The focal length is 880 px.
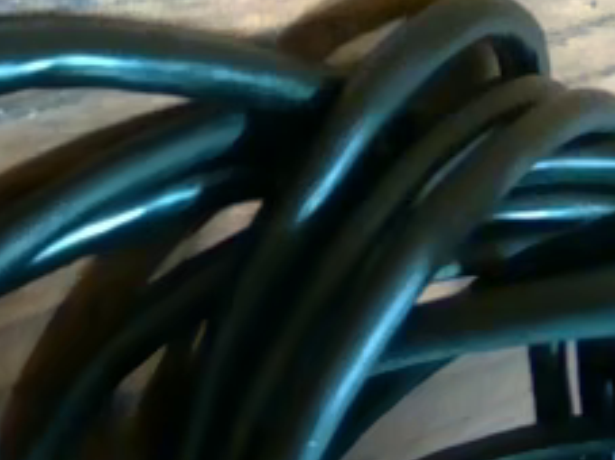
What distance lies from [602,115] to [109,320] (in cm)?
5.0

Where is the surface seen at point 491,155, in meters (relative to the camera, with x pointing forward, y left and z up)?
(0.077, -0.016, 0.006)

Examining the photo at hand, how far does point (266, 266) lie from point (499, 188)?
2.1cm

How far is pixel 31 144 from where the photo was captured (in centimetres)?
6.4

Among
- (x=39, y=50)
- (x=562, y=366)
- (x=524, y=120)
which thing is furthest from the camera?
(x=562, y=366)

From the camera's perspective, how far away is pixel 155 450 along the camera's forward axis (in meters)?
0.09

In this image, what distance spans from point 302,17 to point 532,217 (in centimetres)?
3.0

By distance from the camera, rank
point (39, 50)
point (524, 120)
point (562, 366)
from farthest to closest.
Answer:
point (562, 366)
point (524, 120)
point (39, 50)

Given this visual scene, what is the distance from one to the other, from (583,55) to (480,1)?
0.03 metres

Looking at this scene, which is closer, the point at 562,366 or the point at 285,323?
the point at 285,323

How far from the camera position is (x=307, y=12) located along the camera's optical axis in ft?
0.24

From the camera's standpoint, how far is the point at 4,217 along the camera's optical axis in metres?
0.07

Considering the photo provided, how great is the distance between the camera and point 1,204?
6.5 centimetres

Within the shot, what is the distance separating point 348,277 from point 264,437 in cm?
1.5

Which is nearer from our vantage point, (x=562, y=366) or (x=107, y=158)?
(x=107, y=158)

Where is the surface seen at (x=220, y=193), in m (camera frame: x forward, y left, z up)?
(0.075, 0.008, 0.003)

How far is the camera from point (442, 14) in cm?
7.9

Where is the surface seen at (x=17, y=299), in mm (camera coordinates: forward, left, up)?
(71, 24, -6)

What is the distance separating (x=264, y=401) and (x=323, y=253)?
0.045 feet

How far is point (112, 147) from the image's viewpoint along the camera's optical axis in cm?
6.8

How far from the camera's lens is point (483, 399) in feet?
0.45

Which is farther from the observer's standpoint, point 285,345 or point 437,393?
point 437,393

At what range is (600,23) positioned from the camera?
0.10 meters
